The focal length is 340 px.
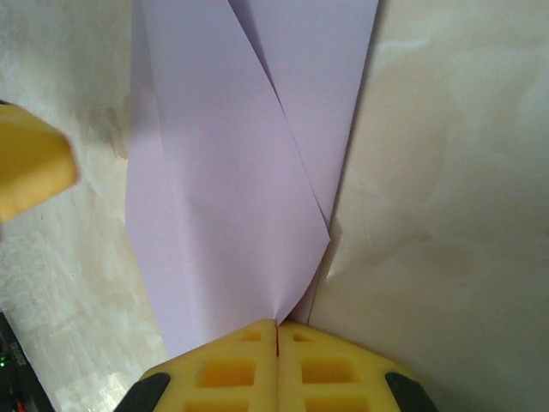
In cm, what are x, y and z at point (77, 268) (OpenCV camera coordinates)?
(-11.9, 3.5, 20.2)

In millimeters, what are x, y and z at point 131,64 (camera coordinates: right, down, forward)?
(-53, -54, 124)

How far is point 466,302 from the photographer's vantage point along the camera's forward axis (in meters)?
0.060

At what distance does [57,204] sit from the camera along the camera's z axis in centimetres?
20.8

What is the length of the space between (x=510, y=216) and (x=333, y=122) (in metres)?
0.037

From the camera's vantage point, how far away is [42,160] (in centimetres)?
9.8

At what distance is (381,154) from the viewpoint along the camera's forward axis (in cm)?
6.7

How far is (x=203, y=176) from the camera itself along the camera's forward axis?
10.3cm

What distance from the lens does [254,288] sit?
0.312ft

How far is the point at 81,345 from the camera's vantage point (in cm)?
22.1

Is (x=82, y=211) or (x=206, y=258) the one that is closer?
(x=206, y=258)

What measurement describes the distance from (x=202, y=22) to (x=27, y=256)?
28.8cm

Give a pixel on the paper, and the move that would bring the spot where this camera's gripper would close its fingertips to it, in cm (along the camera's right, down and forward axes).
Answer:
(223, 172), offset (-1.5, -4.6, 0.4)

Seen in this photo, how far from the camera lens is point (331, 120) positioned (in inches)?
2.86

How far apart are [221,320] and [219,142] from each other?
0.055m

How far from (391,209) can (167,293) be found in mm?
98

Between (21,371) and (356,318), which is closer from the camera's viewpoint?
(356,318)

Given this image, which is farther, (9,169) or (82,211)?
(82,211)
